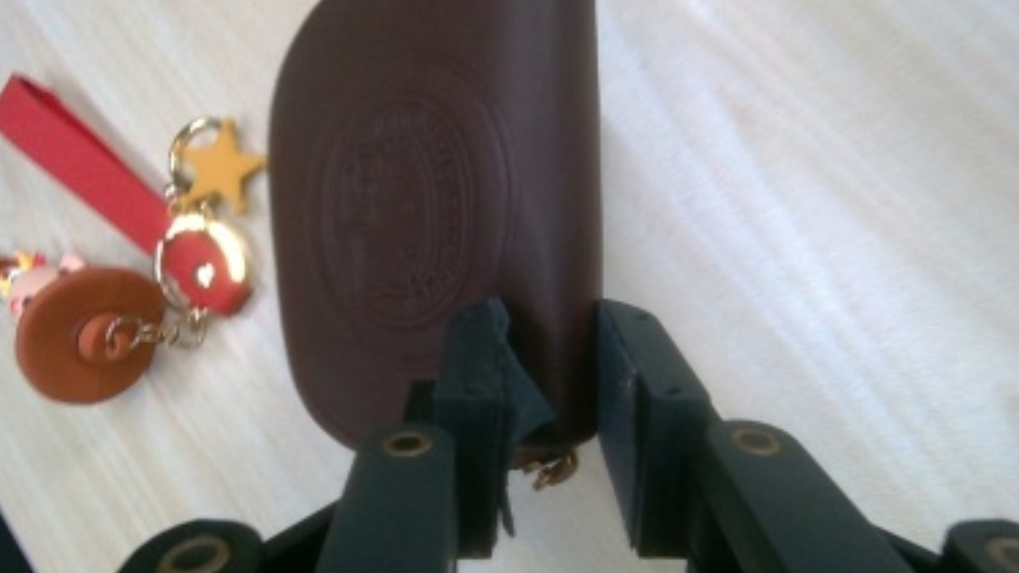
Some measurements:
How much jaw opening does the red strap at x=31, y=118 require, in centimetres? 1.7 centimetres
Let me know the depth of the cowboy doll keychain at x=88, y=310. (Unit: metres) 0.160 metres
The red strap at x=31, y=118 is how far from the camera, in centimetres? 18.3 centimetres
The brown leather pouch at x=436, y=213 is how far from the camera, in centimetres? 10.9 centimetres
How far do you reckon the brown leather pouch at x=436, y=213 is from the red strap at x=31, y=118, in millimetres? 159 millimetres
